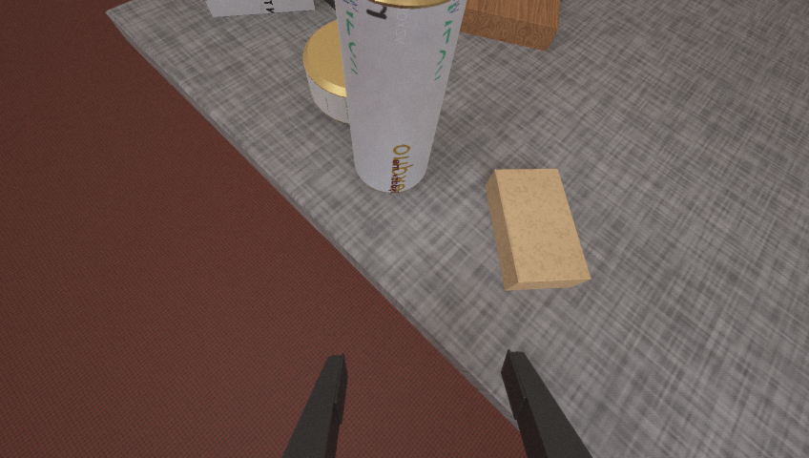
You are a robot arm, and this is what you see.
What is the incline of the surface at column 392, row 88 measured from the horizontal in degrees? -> Approximately 90°
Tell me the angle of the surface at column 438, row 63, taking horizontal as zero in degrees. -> Approximately 90°
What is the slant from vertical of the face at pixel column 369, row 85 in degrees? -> Approximately 0°
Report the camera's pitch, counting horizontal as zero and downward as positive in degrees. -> Approximately 66°
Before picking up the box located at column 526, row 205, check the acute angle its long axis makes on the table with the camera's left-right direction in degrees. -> Approximately 86°
